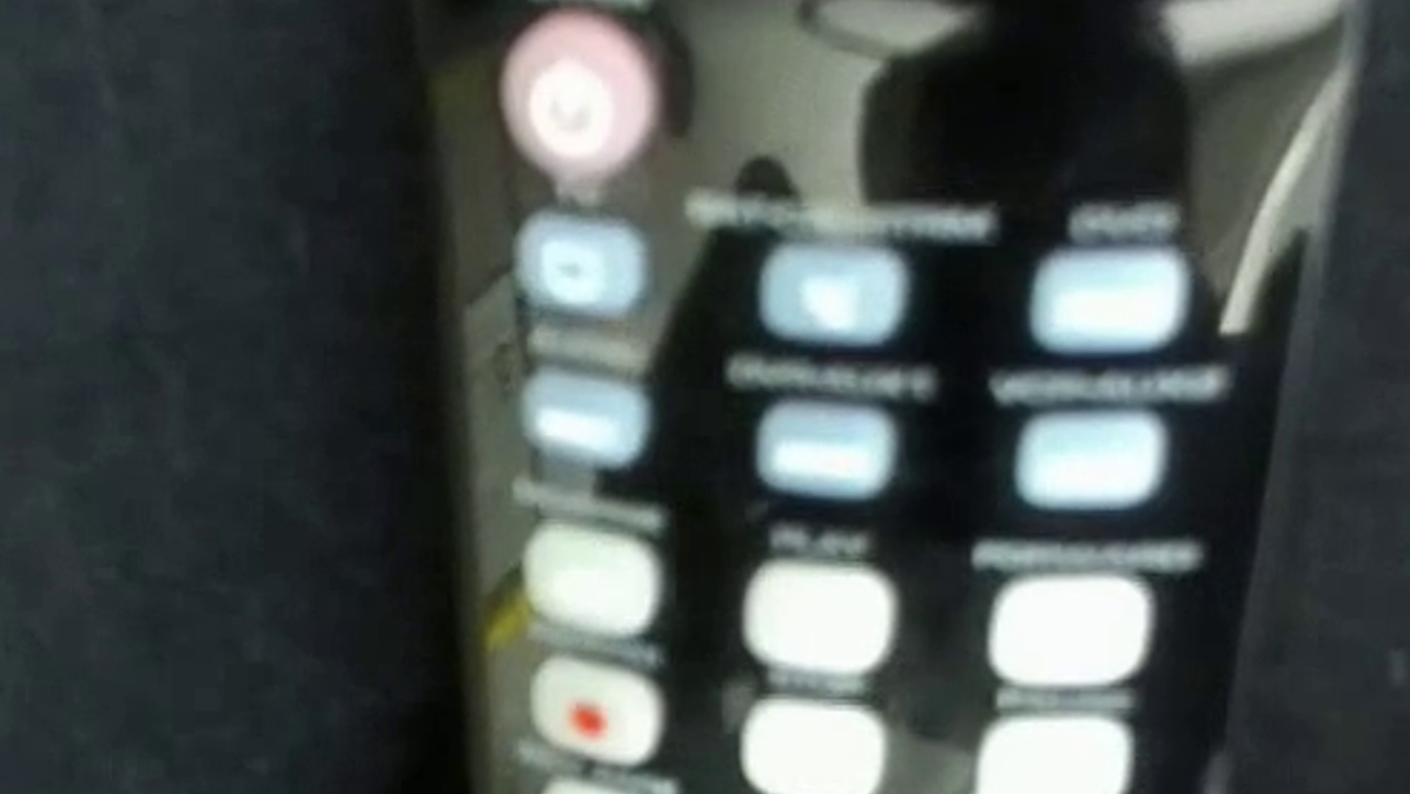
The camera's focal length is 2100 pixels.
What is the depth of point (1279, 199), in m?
0.11
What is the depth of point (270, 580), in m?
0.15
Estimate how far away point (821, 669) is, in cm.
12.4
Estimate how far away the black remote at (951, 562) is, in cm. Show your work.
Actual size ≈ 4.6 cm
Edge pixels: (462, 495), (1243, 602)
Size in the image = √((1243 - 462)² + (602 - 495)²) = 788 px
Depth = focal length · actual size / size in the image = 2100 · 4.6 / 788 = 12.3 cm
